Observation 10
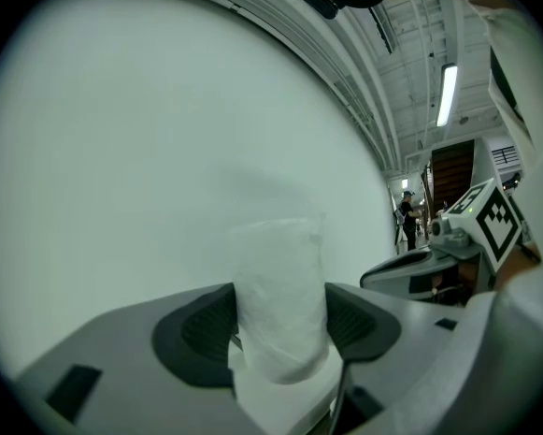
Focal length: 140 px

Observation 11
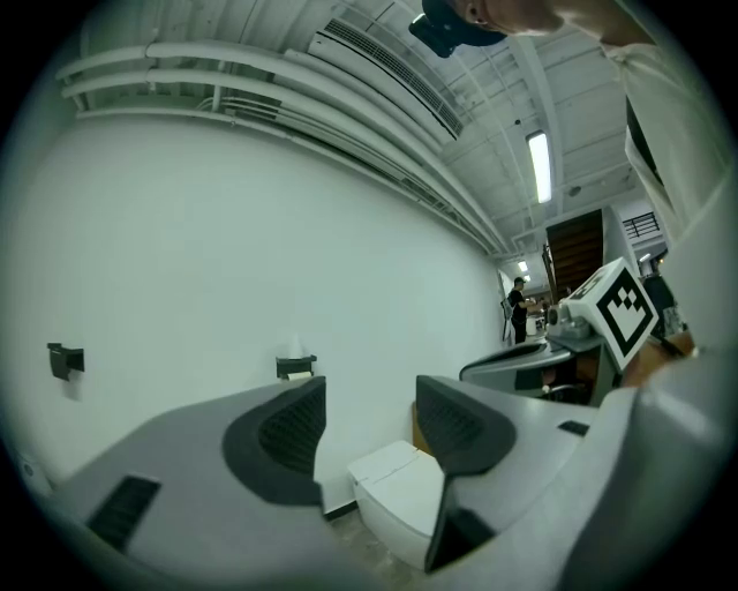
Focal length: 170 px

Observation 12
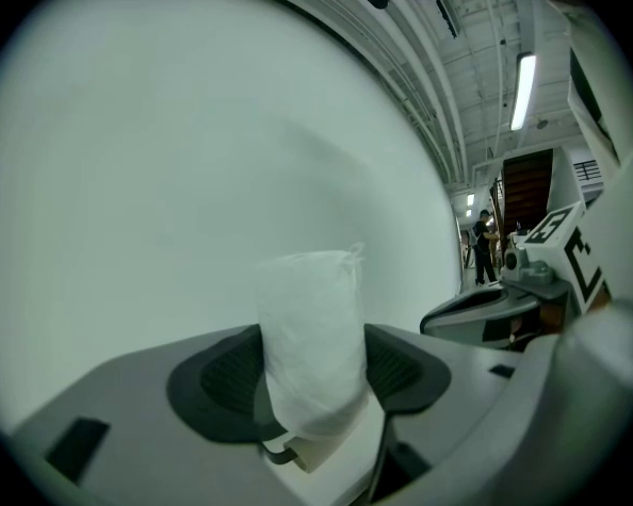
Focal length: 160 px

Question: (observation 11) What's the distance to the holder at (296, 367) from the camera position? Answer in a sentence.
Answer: The holder at (296, 367) lies at roughly 0.674 m from the camera.

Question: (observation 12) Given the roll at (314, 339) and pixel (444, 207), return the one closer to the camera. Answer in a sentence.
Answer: Of the roll at (314, 339) and pixel (444, 207), the lower depth value goes to the roll at (314, 339).

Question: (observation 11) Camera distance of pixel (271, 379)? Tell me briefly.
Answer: Measured from the camera, pixel (271, 379) is 0.651 m away.

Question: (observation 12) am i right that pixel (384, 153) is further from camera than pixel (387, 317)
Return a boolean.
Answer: true

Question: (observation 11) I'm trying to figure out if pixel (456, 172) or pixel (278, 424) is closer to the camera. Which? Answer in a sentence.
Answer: Looking at pixel (456, 172) and pixel (278, 424), what sits nearer the lens is pixel (278, 424).

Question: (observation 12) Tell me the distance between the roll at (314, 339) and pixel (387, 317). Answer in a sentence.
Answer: The roll at (314, 339) and pixel (387, 317) sit about 0.360 m from each other.

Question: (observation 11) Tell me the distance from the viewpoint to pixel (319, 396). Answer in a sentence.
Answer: The estimated depth of pixel (319, 396) from the camera is 0.104 m.

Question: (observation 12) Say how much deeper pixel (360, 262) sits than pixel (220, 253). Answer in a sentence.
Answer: Compared with pixel (220, 253), pixel (360, 262) is farther from the lens by 0.154 m.

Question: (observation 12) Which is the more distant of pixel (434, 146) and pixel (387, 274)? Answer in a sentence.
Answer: As for pixel (434, 146) and pixel (387, 274), the farther away is pixel (434, 146).

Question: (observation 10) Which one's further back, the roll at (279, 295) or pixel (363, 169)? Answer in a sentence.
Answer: Checking the roll at (279, 295) against pixel (363, 169), the farther from the camera turns out to be pixel (363, 169).

